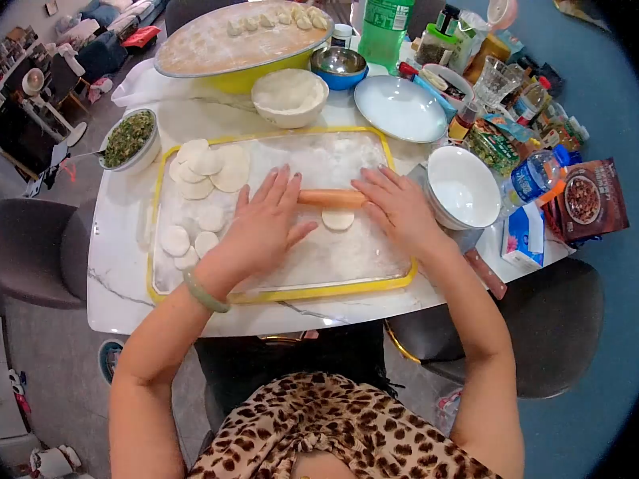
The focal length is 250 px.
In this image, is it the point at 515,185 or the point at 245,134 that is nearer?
the point at 515,185

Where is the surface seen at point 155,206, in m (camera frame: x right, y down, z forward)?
(-0.291, -0.060, 0.365)

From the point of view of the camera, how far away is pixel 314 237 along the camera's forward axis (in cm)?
36.0

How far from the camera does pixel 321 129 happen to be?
42.3 cm

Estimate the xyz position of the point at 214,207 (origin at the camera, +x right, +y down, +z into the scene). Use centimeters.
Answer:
(-16.5, -5.1, 36.1)

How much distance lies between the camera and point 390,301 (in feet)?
1.180

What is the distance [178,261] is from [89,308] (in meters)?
0.262

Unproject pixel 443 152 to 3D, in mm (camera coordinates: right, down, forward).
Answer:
(203, -140, 343)

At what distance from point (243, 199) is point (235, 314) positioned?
0.559ft

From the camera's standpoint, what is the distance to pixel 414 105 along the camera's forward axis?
17.21 inches

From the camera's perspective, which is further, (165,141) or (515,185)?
(165,141)

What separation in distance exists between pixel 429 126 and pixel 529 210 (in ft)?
0.870

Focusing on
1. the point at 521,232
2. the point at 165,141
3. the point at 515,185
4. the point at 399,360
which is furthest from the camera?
the point at 399,360

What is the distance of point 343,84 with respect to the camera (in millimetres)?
445

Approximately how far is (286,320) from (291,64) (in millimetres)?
499

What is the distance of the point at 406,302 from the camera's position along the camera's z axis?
0.362 metres

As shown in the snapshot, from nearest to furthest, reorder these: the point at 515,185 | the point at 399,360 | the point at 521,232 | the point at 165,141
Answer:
the point at 515,185
the point at 521,232
the point at 165,141
the point at 399,360

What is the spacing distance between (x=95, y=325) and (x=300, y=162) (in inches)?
20.11

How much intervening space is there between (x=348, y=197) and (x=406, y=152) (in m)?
0.178

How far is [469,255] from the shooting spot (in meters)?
0.376

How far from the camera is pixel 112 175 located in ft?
1.258

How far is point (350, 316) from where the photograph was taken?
1.166 feet
